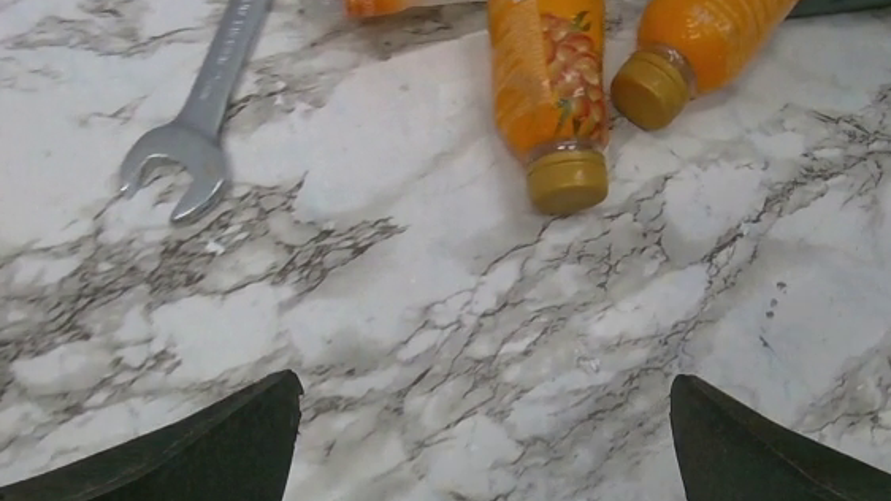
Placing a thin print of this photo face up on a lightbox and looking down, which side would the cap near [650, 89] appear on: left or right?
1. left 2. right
2. right
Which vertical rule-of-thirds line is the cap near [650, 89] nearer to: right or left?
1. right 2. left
1. right
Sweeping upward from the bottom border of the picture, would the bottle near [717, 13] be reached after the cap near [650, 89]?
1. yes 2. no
1. yes
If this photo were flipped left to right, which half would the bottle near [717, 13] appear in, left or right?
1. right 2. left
2. left
